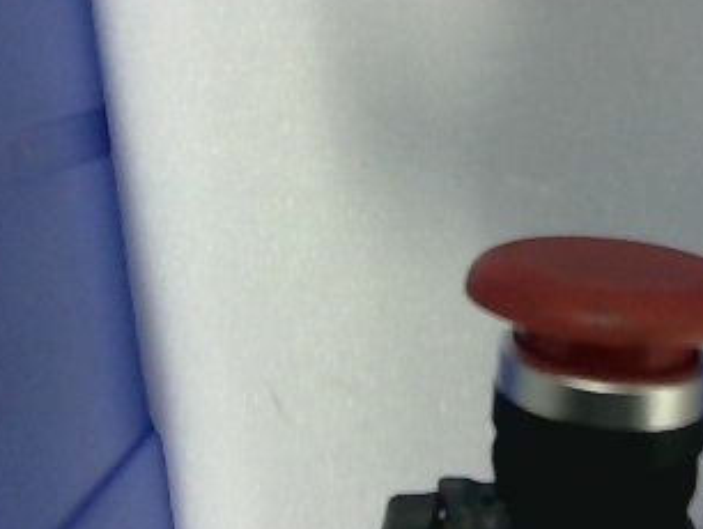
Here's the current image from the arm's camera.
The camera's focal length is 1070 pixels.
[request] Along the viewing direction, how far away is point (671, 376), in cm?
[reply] 13.2 cm
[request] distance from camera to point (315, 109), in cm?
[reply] 25.9 cm
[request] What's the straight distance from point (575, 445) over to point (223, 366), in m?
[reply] 0.154 m
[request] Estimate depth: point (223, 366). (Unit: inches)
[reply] 10.9 in
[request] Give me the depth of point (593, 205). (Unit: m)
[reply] 0.255 m
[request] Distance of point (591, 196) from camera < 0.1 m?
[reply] No
